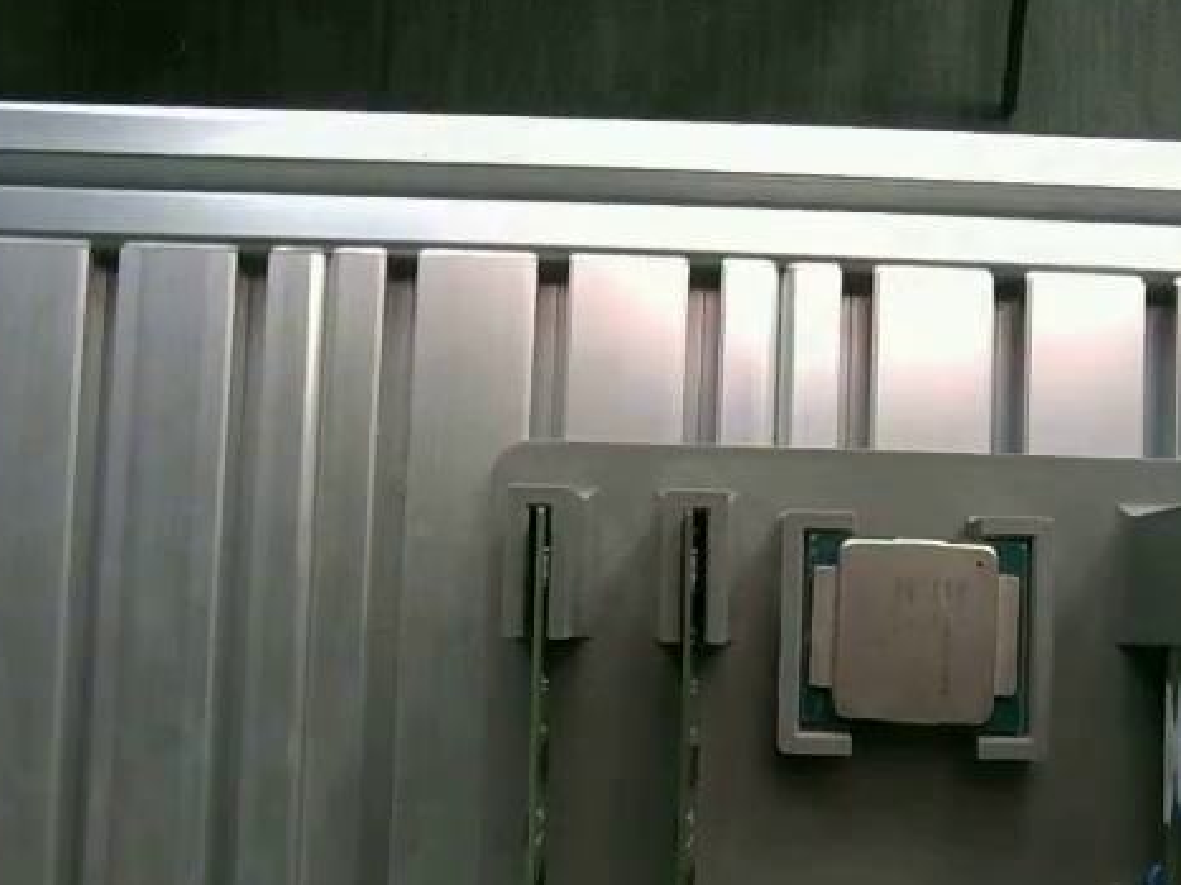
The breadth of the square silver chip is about 3.8 centimetres.
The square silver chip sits 23.5 centimetres from the camera.
